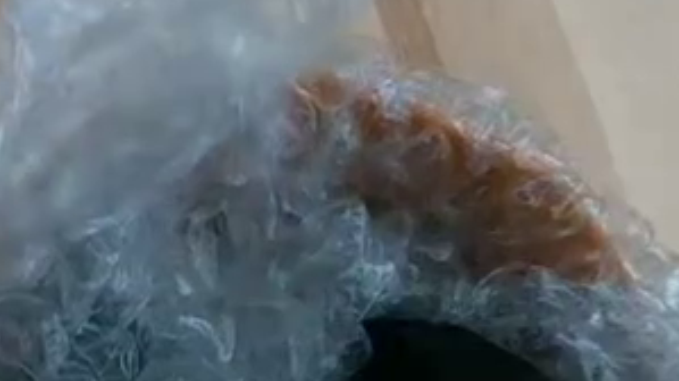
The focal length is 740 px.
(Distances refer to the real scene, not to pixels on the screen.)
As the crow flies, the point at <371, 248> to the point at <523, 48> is 0.09 meters.
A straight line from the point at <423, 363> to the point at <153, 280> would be 0.04 meters long.
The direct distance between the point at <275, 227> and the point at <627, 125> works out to 0.11 meters.
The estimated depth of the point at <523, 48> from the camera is 0.18 meters.
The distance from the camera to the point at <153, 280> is 0.09 meters.
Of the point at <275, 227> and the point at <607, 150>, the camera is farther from the point at <607, 150>.
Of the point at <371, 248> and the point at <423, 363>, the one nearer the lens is the point at <423, 363>.
